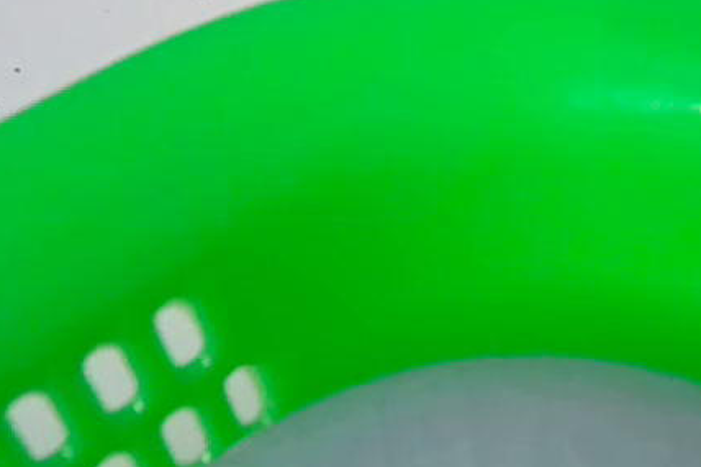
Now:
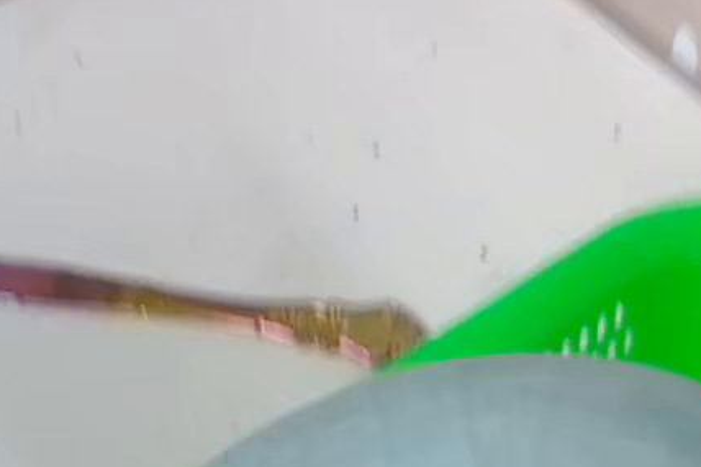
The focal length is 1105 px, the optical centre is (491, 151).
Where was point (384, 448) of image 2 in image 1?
moved
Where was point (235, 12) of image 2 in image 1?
out of view
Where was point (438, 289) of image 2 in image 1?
hidden
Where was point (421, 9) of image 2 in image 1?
out of view
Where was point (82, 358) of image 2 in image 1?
out of view
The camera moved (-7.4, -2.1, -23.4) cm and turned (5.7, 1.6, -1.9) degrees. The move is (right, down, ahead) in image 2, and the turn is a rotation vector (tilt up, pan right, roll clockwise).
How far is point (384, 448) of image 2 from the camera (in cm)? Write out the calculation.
Same point in image 1: it moved, so can't triangulate
Depth by eye: about 8.0 cm
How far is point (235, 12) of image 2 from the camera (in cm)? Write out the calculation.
Same point in image 1: out of view, so can't triangulate
Depth by eye: about 57.5 cm
